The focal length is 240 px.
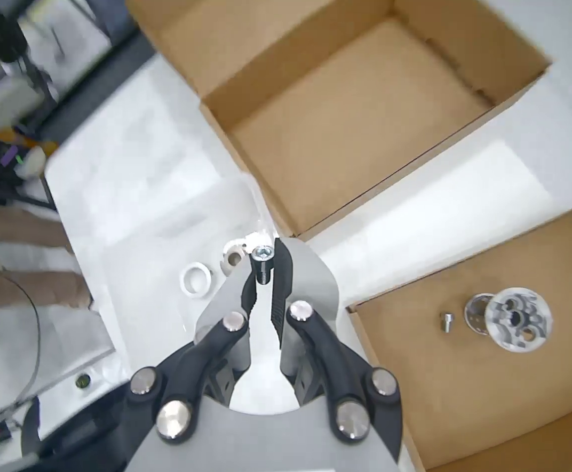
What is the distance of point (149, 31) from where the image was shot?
1.153ft

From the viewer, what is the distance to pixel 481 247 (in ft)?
0.900

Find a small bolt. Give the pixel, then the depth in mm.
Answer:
(263, 255), 118 mm

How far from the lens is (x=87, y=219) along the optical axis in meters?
0.382

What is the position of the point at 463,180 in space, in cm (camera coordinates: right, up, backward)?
(21.1, 6.3, -29.0)

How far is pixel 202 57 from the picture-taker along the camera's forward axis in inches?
12.99

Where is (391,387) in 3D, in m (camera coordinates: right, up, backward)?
(0.030, -0.043, -0.067)

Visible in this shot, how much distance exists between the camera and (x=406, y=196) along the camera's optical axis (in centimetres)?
30.0

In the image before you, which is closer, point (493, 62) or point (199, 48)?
point (493, 62)

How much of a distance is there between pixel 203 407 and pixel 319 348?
0.119 ft

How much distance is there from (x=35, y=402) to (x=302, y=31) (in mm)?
1076

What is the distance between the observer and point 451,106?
304 millimetres

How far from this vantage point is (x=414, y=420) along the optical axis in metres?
0.255

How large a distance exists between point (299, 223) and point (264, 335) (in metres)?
0.151

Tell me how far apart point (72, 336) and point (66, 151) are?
103.6 cm

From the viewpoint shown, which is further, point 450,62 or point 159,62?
point 159,62

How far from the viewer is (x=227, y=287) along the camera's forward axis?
0.331 ft

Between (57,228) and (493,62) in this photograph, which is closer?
(493,62)
